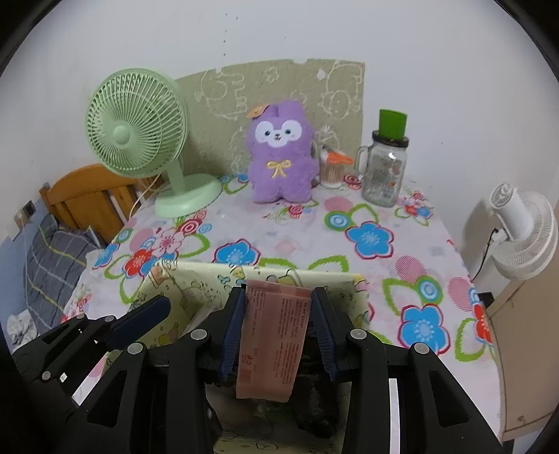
Input: quick check: the pink tissue pack at (273,335) or the floral tabletop at (300,241) closer to cam?
Output: the pink tissue pack
Input: How far would I have to move to get from the floral tabletop at (300,241) to pixel (163,88) in a straight line? I need it in inches.
Output: about 13.1 inches
Input: How far back from the lens is pixel (350,191)? I need it in inches.
Output: about 17.2 inches
Input: Camera-wise, pixel (219,247) or pixel (362,318), which is closer?
Output: pixel (362,318)
